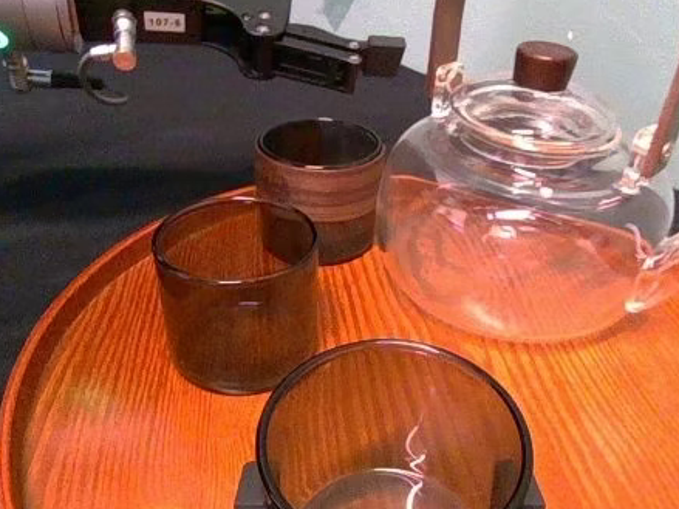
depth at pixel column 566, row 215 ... 0.257 metres.
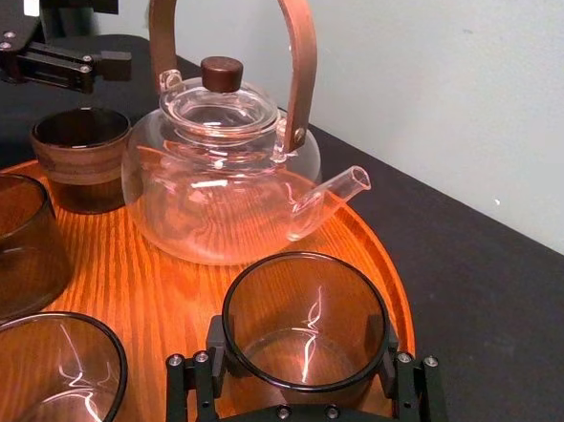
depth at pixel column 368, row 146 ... 0.442 metres.
